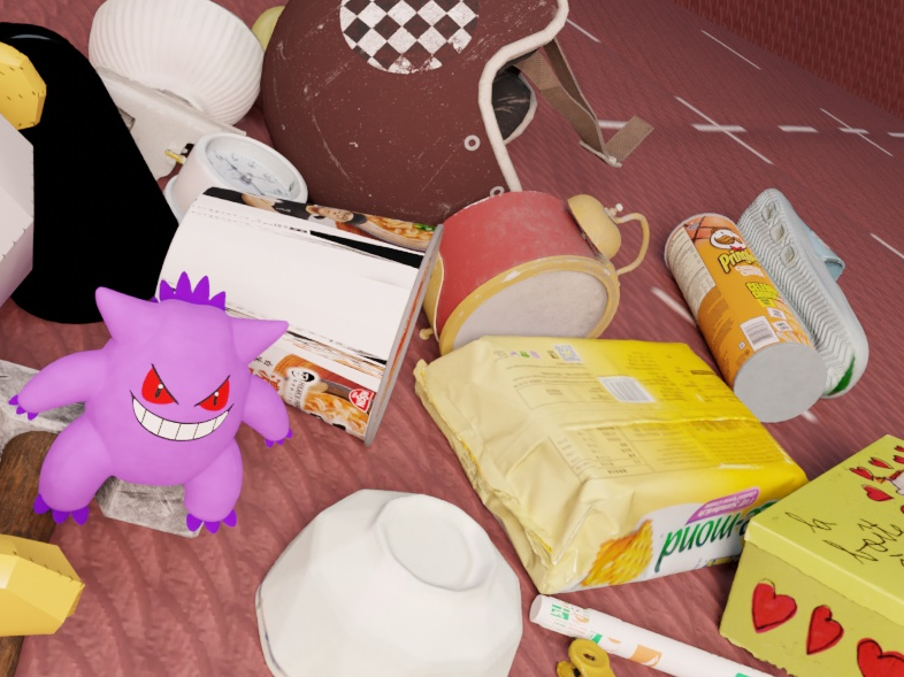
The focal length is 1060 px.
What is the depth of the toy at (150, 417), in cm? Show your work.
Opposite edges: (11, 401), (282, 401)
Real size parallel to the image plane ≈ 10.4 cm
Size in the image = 282 − 11 = 271 px
Depth = focal length × real size / size in the image = 1060 × 10.4 / 271 = 40.7 cm
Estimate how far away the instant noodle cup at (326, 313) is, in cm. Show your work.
Opposite edges: (166, 255), (410, 339)
Real size parallel to the image plane ≈ 13.7 cm
Size in the image = √((410 − 166)² + (339 − 255)²) = 258 px
Depth = focal length × real size / size in the image = 1060 × 13.7 / 258 = 56.3 cm
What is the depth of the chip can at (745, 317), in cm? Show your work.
Opposite edges: (685, 218), (799, 414)
Real size parallel to the image plane ≈ 19.4 cm
Size in the image = √((799 − 685)² + (414 − 218)²) = 227 px
Depth = focal length × real size / size in the image = 1060 × 19.4 / 227 = 90.6 cm
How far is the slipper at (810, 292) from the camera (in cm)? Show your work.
Opposite edges: (762, 191), (857, 382)
Real size parallel to the image plane ≈ 19.9 cm
Size in the image = √((857 − 762)² + (382 − 191)²) = 213 px
Depth = focal length × real size / size in the image = 1060 × 19.9 / 213 = 99.0 cm
